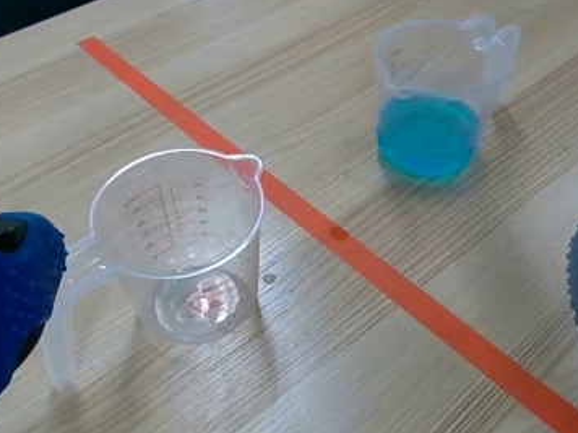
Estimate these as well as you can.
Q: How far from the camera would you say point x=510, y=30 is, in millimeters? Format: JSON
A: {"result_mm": 462}
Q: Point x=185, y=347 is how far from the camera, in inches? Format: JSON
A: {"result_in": 14.8}
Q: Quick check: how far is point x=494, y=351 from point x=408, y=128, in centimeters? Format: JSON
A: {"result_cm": 16.2}
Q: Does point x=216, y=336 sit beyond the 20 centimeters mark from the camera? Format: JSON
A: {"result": true}
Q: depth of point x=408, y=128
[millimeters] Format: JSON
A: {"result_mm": 449}
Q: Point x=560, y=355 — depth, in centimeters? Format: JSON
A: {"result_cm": 37.1}
